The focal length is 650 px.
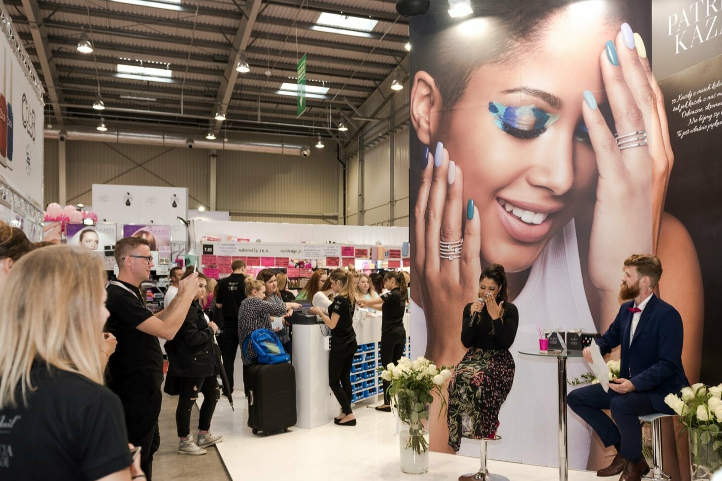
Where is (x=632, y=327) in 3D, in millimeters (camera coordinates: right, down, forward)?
(1640, 525, 3880)

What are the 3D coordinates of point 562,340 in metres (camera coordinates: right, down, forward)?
(1.21, 0.60, 3.86)

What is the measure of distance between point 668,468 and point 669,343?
3.96 feet

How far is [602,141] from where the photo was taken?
181 inches

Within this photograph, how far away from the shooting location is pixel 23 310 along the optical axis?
138 cm

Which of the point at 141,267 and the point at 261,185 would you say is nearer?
the point at 141,267

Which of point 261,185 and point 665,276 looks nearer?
point 665,276

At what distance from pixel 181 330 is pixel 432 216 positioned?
211 cm

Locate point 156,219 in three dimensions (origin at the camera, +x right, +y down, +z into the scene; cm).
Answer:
(-428, -45, 1387)

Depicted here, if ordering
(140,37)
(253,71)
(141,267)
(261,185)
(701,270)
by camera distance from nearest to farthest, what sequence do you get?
(141,267), (701,270), (140,37), (253,71), (261,185)

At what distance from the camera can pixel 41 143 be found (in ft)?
29.7

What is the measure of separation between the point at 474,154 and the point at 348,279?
1844 millimetres

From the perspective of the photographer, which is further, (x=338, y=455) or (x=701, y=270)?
(x=338, y=455)

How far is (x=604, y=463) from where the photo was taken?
459cm

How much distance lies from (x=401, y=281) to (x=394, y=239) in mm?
8154

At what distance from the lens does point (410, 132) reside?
5.42 m

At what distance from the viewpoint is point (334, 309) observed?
594 cm

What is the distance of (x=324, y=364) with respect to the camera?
6146mm

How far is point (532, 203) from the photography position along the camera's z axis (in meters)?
4.88

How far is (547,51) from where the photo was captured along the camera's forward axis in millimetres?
4831

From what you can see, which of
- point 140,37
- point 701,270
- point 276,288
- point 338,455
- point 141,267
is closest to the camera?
point 141,267

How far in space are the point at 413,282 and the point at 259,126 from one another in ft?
53.0

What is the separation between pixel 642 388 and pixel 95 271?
311 cm
